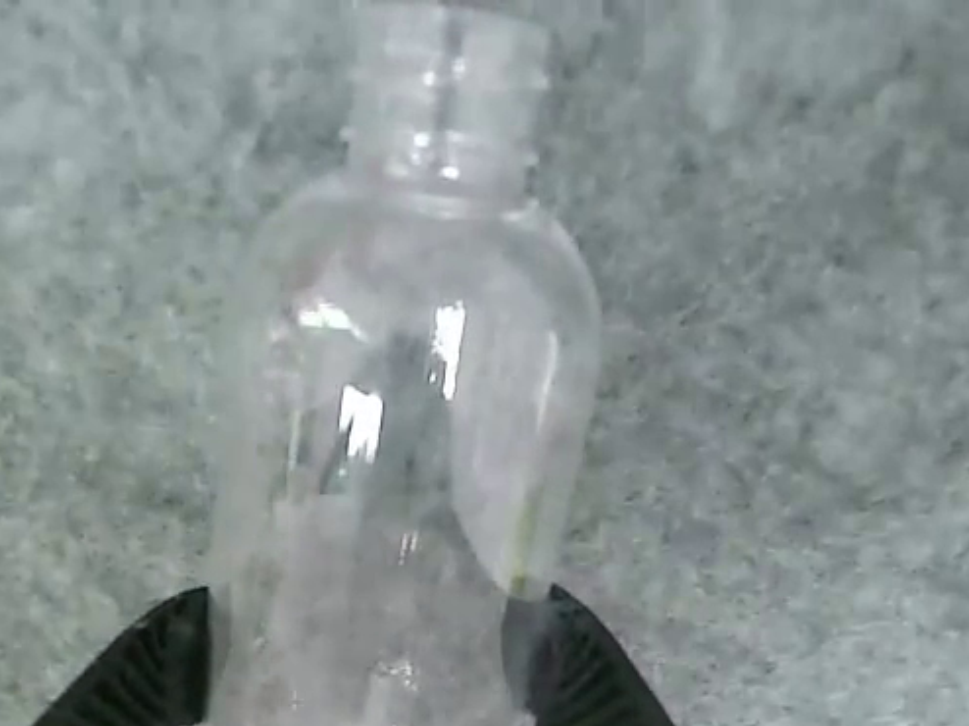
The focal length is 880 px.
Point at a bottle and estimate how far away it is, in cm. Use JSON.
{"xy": [414, 328], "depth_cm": 11.0}
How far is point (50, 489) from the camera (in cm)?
12.9
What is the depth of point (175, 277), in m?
0.12
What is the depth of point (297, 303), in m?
0.11
